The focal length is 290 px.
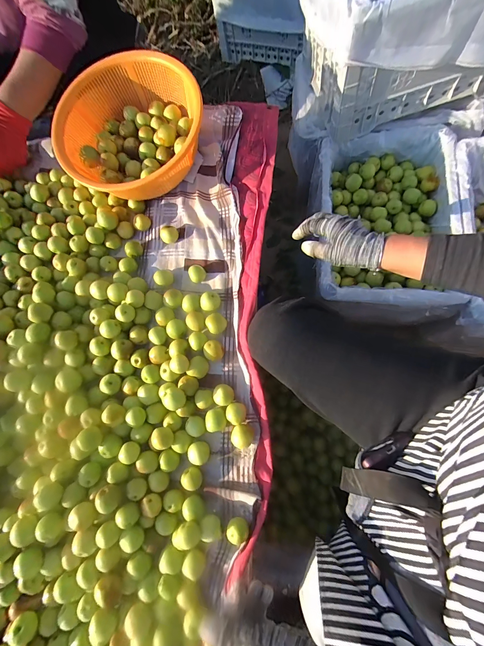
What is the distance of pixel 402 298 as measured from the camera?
0.574 meters

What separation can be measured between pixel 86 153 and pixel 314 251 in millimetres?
448

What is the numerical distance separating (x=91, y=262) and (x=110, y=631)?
564 mm

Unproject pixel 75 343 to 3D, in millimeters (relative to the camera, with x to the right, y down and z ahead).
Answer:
(-279, 35, 480)

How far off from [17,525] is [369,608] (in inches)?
18.73

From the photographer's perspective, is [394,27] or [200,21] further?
[200,21]

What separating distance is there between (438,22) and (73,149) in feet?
2.198

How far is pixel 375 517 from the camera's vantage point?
0.363m

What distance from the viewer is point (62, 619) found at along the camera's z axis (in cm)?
40.6

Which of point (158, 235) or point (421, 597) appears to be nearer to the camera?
point (421, 597)

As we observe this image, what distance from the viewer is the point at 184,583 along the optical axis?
0.397m

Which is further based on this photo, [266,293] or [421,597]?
[266,293]

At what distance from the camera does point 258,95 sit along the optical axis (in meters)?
1.072

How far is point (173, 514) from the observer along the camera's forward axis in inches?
16.82

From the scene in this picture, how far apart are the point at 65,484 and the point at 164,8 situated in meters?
1.717

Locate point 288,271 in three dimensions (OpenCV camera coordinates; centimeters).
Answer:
(14.1, -15.5, 86.0)

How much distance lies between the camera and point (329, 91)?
2.121 ft

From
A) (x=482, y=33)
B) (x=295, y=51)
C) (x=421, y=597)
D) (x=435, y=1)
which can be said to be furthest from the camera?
(x=295, y=51)

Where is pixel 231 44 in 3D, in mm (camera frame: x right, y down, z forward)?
(-40, -1076, 1104)

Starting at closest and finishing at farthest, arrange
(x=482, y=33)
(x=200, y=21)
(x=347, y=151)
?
(x=482, y=33) < (x=347, y=151) < (x=200, y=21)

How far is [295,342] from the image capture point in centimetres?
38.0

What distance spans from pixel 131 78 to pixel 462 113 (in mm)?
733

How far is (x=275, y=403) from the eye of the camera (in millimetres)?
664
